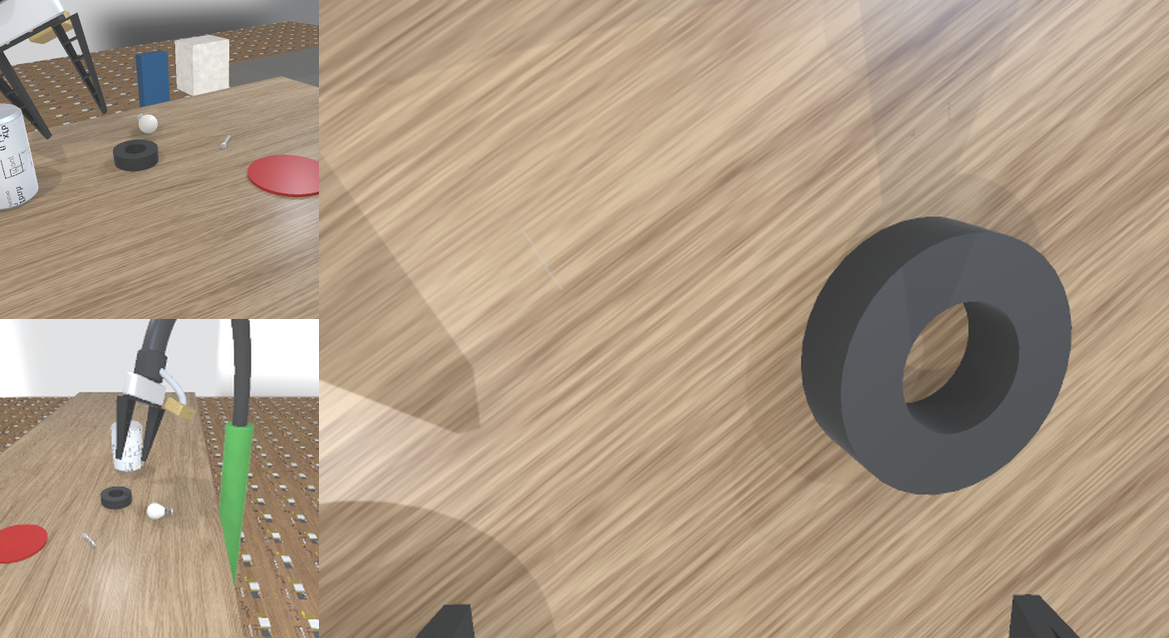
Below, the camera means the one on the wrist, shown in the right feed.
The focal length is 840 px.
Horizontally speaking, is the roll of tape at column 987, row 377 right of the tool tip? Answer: Yes.
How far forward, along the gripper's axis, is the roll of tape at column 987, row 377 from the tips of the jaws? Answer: 8.0 cm.
